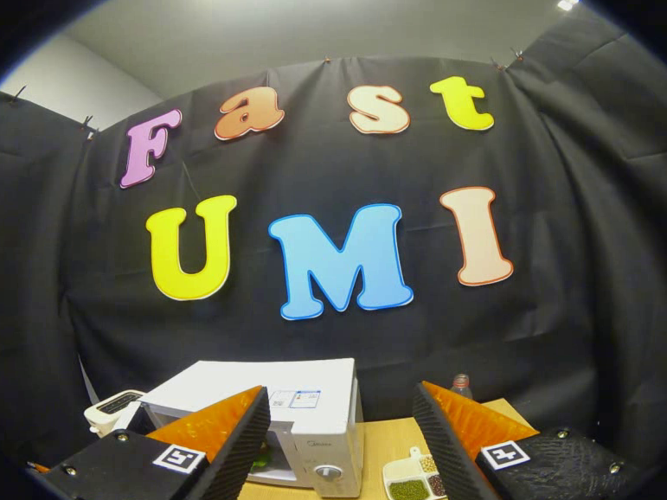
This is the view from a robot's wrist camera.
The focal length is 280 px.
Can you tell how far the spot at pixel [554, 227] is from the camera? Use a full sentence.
The spot at pixel [554, 227] appears at a camera distance of 59.9 centimetres.
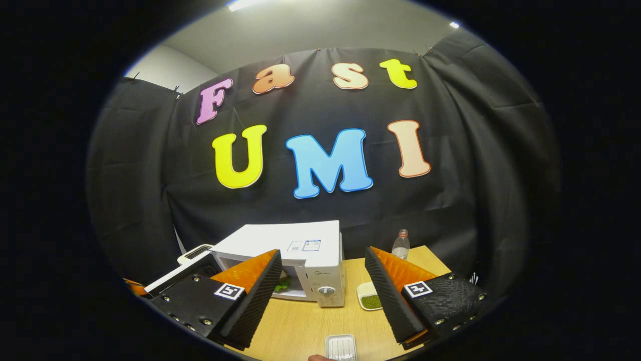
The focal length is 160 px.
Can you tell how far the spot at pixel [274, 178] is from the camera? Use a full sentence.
The spot at pixel [274, 178] appears at a camera distance of 65.5 centimetres.
